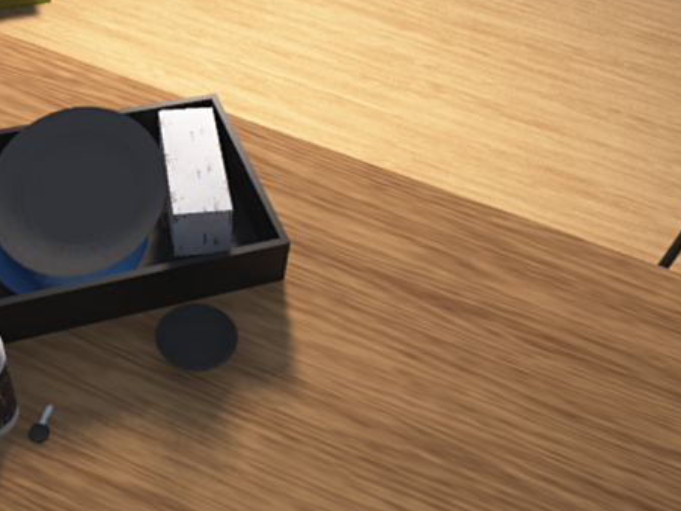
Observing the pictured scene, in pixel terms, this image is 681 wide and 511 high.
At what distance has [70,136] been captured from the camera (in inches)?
43.67

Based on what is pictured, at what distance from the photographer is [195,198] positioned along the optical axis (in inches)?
41.43

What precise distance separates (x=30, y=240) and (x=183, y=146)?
0.753ft

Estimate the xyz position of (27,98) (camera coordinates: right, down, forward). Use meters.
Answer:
(-0.480, -0.242, 1.292)

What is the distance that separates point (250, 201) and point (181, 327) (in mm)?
212

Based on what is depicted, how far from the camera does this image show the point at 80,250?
1.059 metres

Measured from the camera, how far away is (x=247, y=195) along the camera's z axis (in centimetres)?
117.6

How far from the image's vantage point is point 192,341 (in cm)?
104.6

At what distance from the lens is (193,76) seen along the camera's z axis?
2.820 metres

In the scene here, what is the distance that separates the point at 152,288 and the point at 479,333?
0.421 m

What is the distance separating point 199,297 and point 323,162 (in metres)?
0.321

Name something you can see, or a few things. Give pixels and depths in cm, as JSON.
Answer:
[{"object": "box", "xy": [195, 183], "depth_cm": 107.0}, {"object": "bowl", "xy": [196, 336], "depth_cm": 105.1}]

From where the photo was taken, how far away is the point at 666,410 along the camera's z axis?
3.610 feet

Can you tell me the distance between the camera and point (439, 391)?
1.064m

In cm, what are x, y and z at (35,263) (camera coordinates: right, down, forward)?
(-37.9, 0.9, 104.1)
